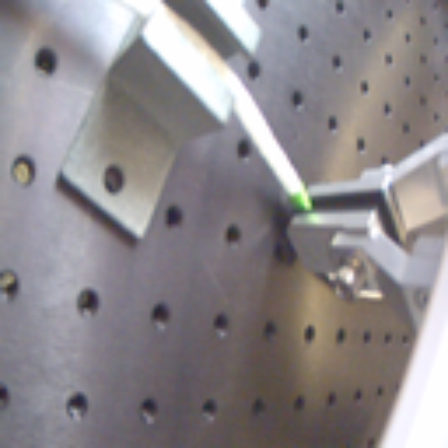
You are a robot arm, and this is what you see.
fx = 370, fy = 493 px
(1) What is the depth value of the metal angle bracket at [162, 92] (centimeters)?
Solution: 9.7 centimeters
